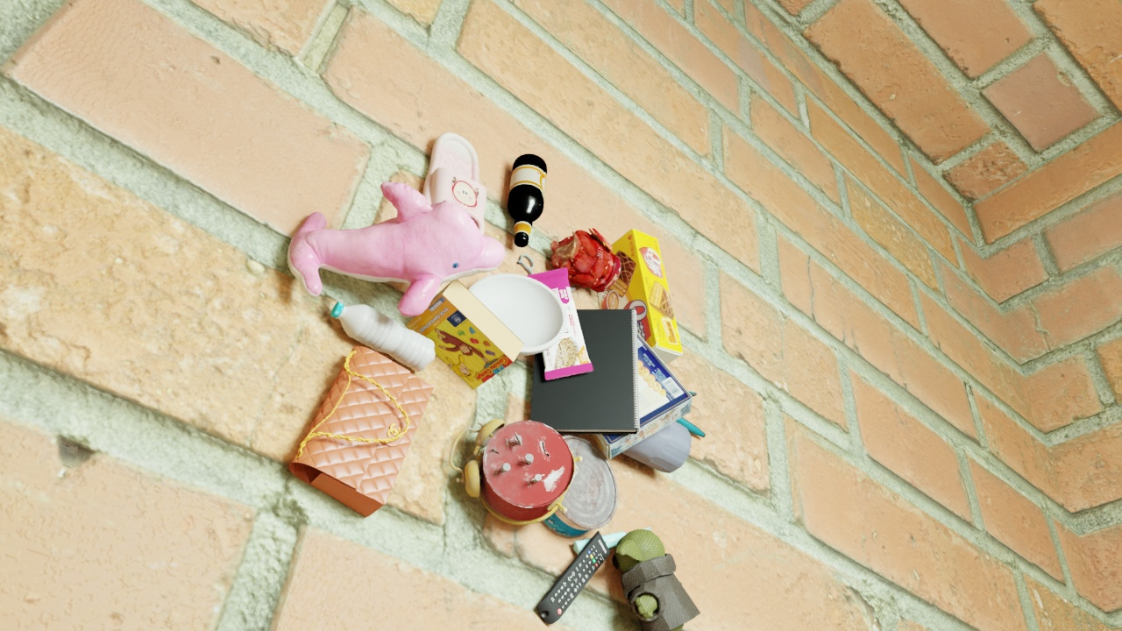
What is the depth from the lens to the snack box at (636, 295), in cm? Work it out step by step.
Edge pixels: (634, 229), (663, 360)
Actual span across the view ≈ 22.3 cm
Apparent span = √((663 − 634)² + (360 − 229)²) = 134 px
Focal length ≈ 800 px
Distance from the camera = focal length × actual span / apparent span = 800 × 22.3 / 134 = 133.1 cm
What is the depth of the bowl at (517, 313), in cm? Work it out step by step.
Edge pixels: (497, 273), (554, 344)
Actual span across the view ≈ 13.0 cm
Apparent span = √((554 − 497)² + (344 − 273)²) = 91 px
Distance from the camera = focal length × actual span / apparent span = 800 × 13.0 / 91 = 114.3 cm
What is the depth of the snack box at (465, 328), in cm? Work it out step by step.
Edge pixels: (432, 301), (501, 370)
Actual span across the view ≈ 12.9 cm
Apparent span = √((501 − 432)² + (370 − 301)²) = 98 px
Distance from the camera = focal length × actual span / apparent span = 800 × 12.9 / 98 = 105.3 cm
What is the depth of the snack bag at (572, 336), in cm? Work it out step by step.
Edge pixels: (548, 270), (569, 376)
Actual span across the view ≈ 16.0 cm
Apparent span = √((569 − 548)² + (376 − 270)²) = 108 px
Distance from the camera = focal length × actual span / apparent span = 800 × 16.0 / 108 = 118.5 cm
